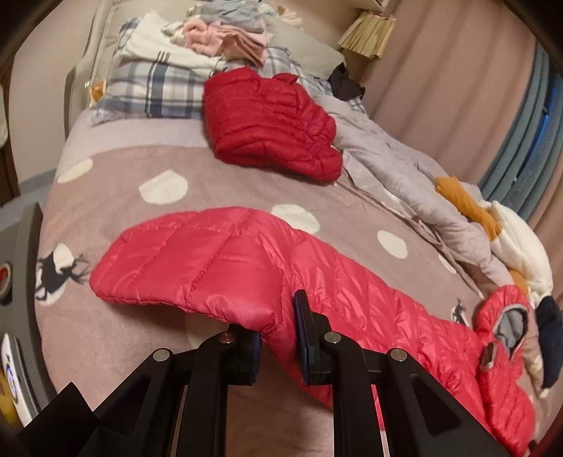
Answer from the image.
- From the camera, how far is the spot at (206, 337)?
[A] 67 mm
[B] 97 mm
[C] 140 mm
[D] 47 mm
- [C] 140 mm
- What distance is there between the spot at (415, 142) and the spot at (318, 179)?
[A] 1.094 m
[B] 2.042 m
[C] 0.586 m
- [A] 1.094 m
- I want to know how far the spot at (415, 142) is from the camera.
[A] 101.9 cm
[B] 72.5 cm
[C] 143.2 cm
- [A] 101.9 cm
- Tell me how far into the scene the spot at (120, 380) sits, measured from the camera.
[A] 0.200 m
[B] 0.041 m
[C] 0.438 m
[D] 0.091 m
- [D] 0.091 m
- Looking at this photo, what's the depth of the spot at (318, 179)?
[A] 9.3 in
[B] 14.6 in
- [B] 14.6 in
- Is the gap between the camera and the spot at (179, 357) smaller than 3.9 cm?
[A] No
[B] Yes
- [A] No
